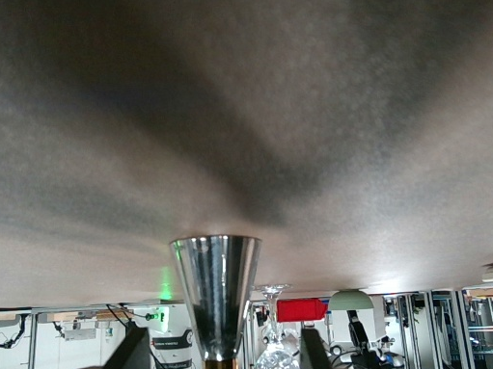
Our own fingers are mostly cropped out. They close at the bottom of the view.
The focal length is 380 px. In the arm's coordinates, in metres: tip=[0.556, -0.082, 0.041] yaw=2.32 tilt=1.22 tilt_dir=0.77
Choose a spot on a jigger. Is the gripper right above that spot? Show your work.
Jigger: pixel (213, 286)
Where the gripper would land: (218, 258)
Gap right in the picture: about -0.001 m
Gap up in the picture: about 0.024 m, after correcting for the viewing angle (in raw pixels, the point is below the landing spot)
Picture right, in the arm's axes = (cos(yaw), sin(yaw)) = (cos(2.32), sin(2.32)) = (-0.681, 0.732)
Picture up, in the arm's axes = (-sin(yaw), cos(yaw)) = (-0.732, -0.681)
Move = gap right * picture right + gap up * picture up = -0.001 * (-0.681, 0.732) + 0.024 * (-0.732, -0.681) = (-0.017, -0.017) m
New position = tip + move = (0.556, -0.082) + (-0.017, -0.017) = (0.539, -0.099) m
Length of the move = sqrt((-0.017)^2 + (-0.017)^2) = 0.024 m
Lined up (within 0.02 m)? 0.024 >= 0.02, so no
